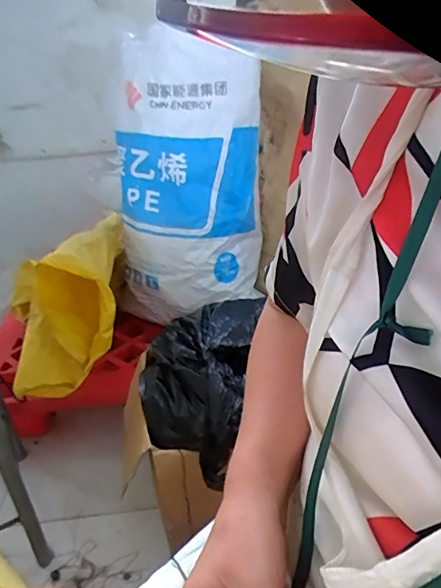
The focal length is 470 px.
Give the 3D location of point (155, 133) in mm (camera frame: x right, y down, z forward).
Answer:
(-147, -364, 1071)

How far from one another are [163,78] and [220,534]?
952 mm

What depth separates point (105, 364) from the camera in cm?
120.2

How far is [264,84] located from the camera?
111.6cm

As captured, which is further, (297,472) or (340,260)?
(297,472)

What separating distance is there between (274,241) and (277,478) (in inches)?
39.24

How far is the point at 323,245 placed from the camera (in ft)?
0.926

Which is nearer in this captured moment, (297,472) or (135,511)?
(297,472)

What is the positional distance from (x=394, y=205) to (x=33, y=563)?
939 millimetres

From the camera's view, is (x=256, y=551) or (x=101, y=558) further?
(x=101, y=558)

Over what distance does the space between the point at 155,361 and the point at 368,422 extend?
0.691 metres

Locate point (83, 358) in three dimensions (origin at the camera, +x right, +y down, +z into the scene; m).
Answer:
(-0.311, 0.146, 1.076)

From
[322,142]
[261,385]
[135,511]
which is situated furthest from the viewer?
[135,511]

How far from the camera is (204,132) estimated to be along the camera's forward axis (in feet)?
3.435

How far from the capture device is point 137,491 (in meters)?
0.974

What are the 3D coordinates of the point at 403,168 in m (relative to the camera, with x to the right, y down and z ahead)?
(0.089, -0.061, 0.230)

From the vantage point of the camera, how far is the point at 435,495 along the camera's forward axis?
0.212 metres

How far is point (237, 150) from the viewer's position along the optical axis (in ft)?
3.522

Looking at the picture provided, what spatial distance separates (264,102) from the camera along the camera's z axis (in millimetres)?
1166

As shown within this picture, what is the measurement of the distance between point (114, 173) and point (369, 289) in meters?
1.574

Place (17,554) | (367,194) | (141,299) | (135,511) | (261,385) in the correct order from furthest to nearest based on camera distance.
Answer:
(141,299) > (135,511) > (17,554) > (261,385) > (367,194)

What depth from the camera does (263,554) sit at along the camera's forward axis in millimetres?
293

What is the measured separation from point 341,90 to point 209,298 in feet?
3.035
